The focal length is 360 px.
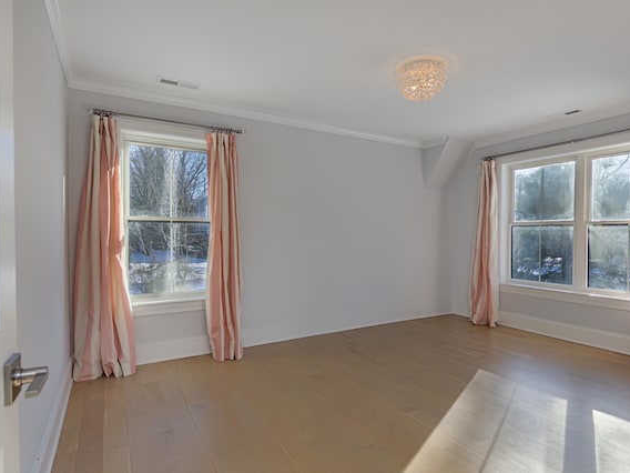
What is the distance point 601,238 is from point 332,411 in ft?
12.3

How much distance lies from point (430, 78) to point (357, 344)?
2.89 metres

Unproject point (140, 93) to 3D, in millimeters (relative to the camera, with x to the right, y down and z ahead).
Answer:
(-1687, -1380, 3544)

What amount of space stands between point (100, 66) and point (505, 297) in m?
5.38

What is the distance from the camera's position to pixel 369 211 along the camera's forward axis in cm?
505

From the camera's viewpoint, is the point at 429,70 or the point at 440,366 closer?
the point at 429,70

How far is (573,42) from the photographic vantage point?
2528mm

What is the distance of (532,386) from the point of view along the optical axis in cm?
302

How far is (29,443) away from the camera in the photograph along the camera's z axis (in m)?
1.76

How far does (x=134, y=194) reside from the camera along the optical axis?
367cm

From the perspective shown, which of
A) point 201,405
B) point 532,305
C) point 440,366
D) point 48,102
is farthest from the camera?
point 532,305

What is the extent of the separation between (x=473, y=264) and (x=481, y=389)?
2606mm

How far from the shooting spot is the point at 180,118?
3.76 metres

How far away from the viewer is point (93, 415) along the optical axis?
2.60 meters

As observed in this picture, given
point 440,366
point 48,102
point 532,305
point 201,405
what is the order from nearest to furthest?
1. point 48,102
2. point 201,405
3. point 440,366
4. point 532,305

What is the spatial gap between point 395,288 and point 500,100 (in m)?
2.81

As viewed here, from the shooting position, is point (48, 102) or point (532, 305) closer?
point (48, 102)

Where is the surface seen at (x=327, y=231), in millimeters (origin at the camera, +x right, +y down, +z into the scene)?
(170, -65, 4677)

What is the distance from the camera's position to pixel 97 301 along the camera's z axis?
10.6 feet

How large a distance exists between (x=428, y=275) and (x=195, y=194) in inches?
145

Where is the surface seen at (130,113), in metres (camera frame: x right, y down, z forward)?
(-1.78, -1.18, 3.53)

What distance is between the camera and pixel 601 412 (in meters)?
2.57
